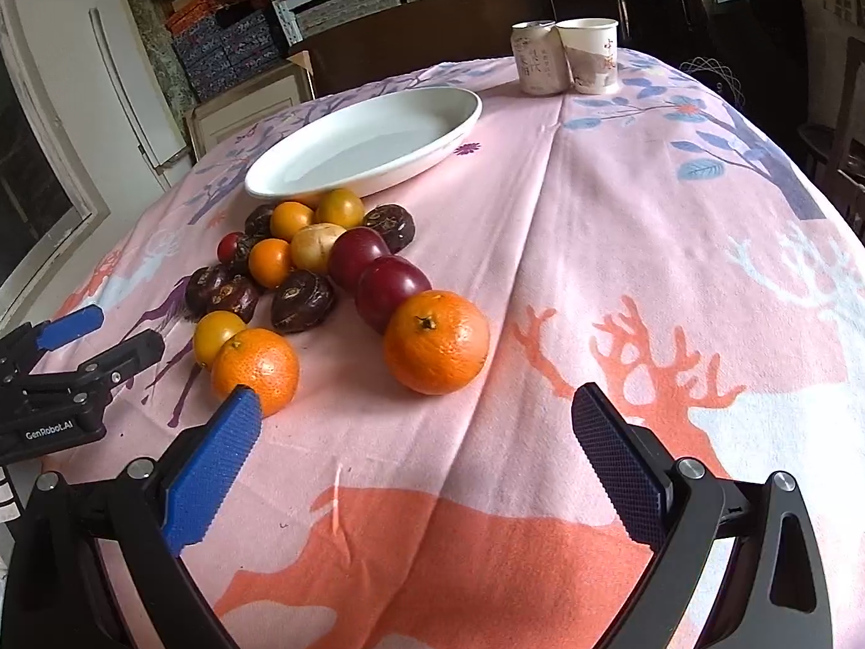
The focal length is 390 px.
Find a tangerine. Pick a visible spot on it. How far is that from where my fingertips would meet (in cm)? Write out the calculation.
Where the fingertips would meet: pixel (421, 385), depth: about 12.9 cm
Tangerine: pixel (437, 339), depth: about 14.7 cm
Ahead = object depth - fingertip depth = 14.7 - 12.9 = 1.8 cm
Right of the fingertips: about 0.6 cm
Down from the fingertips: about -1.3 cm
Total distance = sqrt(ahead^2 + right^2 + down^2) = sqrt(1.8^2 + 0.6^2 + (-1.3)^2) = 2.3 cm
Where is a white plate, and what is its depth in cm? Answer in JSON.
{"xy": [368, 147], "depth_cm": 41.0}
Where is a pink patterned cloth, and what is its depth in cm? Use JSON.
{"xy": [635, 243], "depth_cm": 19.1}
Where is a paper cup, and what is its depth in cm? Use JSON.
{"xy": [587, 39], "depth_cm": 32.6}
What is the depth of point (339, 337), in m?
0.21
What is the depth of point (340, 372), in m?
0.19
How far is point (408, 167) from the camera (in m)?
0.29
